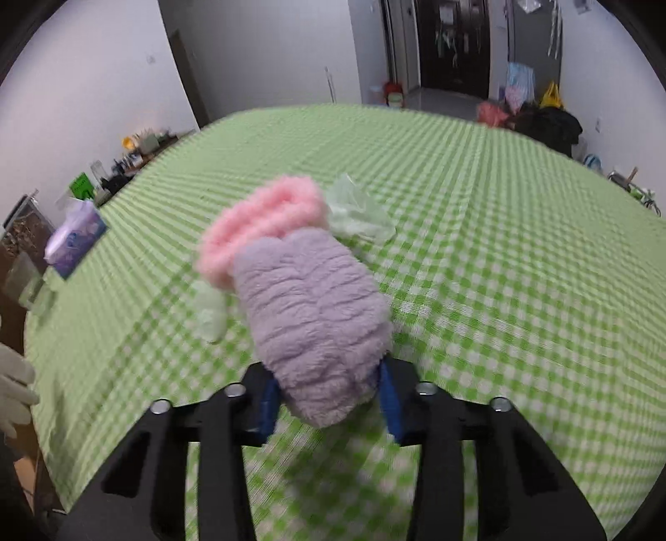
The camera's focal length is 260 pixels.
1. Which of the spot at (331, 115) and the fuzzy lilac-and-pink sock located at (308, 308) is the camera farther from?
The spot at (331, 115).
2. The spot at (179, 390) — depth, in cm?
Approx. 13.4 centimeters.
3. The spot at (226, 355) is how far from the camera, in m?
Approx. 0.147 meters.
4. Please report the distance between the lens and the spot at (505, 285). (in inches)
Approx. 5.7 inches.
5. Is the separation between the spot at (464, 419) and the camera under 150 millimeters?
Yes.
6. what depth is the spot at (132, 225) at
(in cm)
Approx. 28.7 centimeters.
